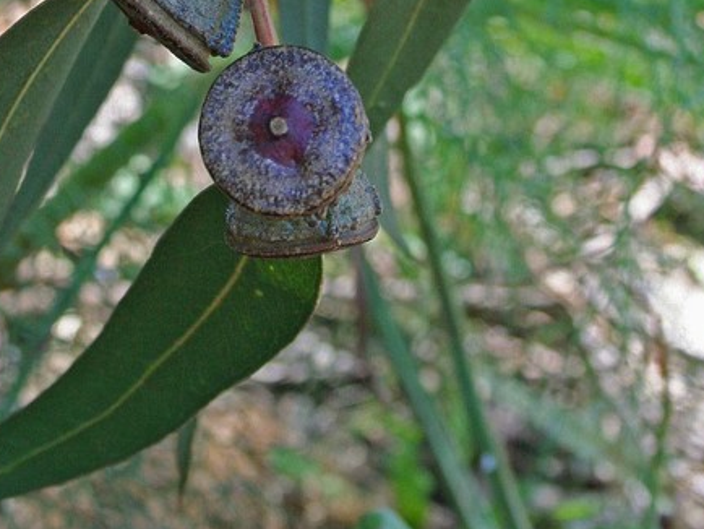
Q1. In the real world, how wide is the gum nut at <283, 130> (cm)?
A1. 2.2 cm

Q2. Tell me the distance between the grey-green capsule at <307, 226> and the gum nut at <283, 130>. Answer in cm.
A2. 1.4 cm

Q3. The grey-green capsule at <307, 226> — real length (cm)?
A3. 2.1 cm

